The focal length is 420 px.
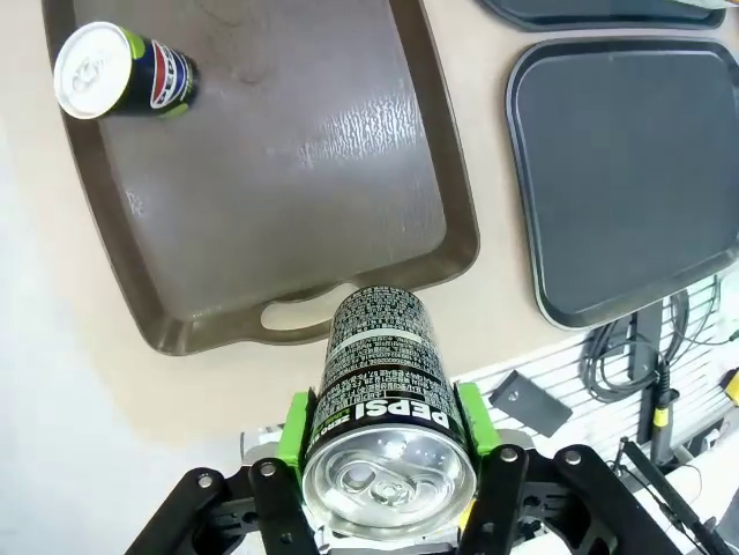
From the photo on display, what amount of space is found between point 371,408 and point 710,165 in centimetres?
46.3

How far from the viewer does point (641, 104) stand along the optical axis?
311 millimetres

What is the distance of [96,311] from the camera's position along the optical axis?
0.332m

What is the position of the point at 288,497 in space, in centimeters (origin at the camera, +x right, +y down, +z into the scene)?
(-2.3, 6.1, 10.8)

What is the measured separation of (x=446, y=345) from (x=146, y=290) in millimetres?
271

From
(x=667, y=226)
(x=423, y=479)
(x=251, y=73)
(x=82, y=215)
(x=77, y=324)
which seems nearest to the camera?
(x=423, y=479)

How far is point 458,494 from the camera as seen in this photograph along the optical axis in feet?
0.404

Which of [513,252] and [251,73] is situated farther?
[513,252]

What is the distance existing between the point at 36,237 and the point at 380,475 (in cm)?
37.3

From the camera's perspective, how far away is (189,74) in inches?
9.79

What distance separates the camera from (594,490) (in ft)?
0.314

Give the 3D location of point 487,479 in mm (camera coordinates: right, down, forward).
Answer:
(34, 56, 108)

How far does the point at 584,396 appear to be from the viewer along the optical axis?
61.4 centimetres

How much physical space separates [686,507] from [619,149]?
493mm

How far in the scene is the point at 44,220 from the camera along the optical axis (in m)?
0.295

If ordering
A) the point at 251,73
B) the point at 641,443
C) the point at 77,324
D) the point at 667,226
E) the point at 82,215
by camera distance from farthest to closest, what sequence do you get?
the point at 641,443
the point at 667,226
the point at 77,324
the point at 82,215
the point at 251,73

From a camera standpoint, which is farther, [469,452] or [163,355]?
[163,355]

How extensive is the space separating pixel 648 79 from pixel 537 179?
0.165 m

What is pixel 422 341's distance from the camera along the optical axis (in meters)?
0.177

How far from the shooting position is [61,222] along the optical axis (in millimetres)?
299

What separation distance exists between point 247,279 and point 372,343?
0.194 metres

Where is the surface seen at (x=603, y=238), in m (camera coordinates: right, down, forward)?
(0.222, -0.042, 0.354)
